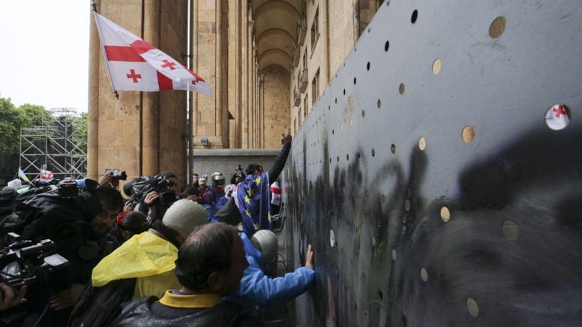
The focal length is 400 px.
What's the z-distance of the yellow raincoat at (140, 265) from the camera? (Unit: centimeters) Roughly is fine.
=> ~187cm
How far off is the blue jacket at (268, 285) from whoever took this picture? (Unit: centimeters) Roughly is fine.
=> ~218cm
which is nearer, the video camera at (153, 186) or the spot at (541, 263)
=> The spot at (541, 263)
